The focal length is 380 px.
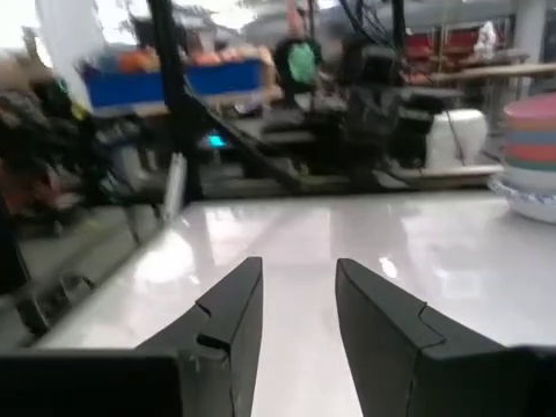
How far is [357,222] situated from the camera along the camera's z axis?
25.97 inches

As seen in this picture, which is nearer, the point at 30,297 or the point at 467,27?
the point at 30,297

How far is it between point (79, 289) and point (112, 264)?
98mm

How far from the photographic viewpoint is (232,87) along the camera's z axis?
3.055m

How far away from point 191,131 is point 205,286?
422 millimetres

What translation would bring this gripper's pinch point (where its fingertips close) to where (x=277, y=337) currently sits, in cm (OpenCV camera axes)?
(-0.6, 11.5, 28.0)

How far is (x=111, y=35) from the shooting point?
369.9cm

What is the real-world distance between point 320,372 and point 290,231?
336 millimetres

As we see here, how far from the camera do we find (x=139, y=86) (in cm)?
296.8

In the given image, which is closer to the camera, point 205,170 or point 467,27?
point 205,170

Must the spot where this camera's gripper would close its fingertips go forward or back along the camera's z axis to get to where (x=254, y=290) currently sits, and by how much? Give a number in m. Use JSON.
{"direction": "back", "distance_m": 0.027}

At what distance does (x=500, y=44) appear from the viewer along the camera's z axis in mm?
4262

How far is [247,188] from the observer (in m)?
0.881

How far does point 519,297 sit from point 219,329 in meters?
0.455

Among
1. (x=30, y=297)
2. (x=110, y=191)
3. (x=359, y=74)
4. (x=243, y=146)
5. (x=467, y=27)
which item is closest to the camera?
(x=30, y=297)

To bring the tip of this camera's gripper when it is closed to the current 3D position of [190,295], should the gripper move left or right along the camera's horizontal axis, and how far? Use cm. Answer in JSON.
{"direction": "left", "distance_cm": 12.1}

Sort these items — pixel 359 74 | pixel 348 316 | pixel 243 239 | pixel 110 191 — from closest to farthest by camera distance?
pixel 348 316
pixel 359 74
pixel 243 239
pixel 110 191

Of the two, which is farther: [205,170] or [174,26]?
[205,170]

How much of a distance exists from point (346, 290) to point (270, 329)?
0.332 metres

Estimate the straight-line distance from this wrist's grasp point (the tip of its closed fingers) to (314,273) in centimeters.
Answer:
40.8

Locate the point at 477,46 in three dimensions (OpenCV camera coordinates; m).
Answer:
(2.232, -1.809, 4.270)

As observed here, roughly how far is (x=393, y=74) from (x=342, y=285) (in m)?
0.531

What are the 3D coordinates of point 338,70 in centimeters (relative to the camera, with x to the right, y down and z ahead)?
(9.4, -21.5, 58.7)

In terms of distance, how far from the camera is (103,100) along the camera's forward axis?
3028 mm

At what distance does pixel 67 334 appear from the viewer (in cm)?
42.5

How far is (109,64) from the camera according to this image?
9.946 feet

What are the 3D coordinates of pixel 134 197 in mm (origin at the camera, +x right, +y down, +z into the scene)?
(-359, -27, 921)
